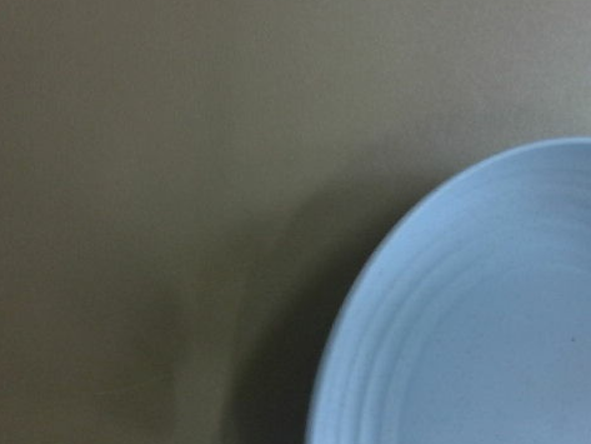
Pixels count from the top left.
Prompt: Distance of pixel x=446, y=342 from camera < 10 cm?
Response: no

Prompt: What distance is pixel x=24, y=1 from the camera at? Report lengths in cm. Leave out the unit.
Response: 17.6

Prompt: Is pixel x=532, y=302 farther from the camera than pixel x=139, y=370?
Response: yes

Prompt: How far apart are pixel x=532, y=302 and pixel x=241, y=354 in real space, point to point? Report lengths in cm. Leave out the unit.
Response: 11.0

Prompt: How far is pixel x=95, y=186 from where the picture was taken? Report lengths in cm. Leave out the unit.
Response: 18.1

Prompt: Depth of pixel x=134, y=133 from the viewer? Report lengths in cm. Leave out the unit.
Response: 18.5

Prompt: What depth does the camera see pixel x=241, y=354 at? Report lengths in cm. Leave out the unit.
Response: 19.4

